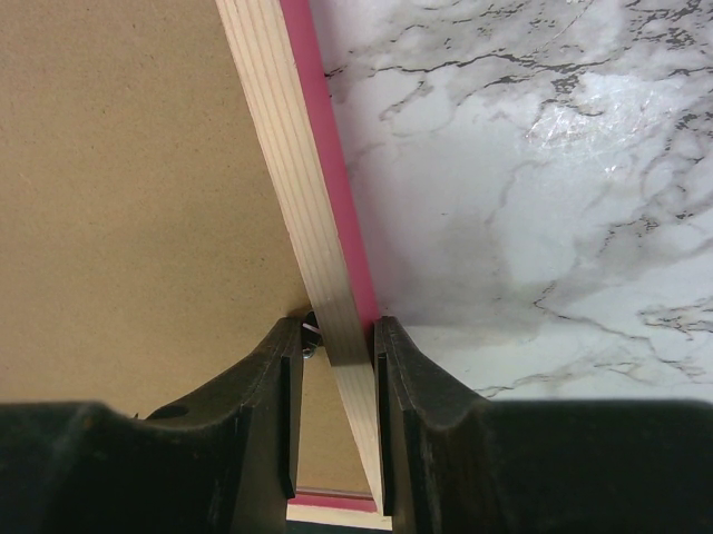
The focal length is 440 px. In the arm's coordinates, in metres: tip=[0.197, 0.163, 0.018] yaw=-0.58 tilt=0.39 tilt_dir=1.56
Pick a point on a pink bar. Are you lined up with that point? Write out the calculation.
Pink bar: at (348, 223)
Spot straight below the gripper: (341, 327)
Gap right in the picture ≈ 0.003 m
Gap up in the picture ≈ 0.039 m
Picture right, in the arm's axes = (cos(yaw), sin(yaw)) = (cos(-0.58), sin(-0.58)) = (0.836, -0.548)
Picture up, in the arm's axes = (-sin(yaw), cos(yaw)) = (0.548, 0.836)
Move = gap right × picture right + gap up × picture up = 0.003 × (0.836, -0.548) + 0.039 × (0.548, 0.836) = (0.024, 0.031) m
Target = tip + move = (0.197, 0.163) + (0.024, 0.031) = (0.221, 0.194) m
Distance to move = √(0.024² + 0.031²) = 0.039 m
Lined up (within 0.02 m)? 0.039 ≥ 0.02, so no
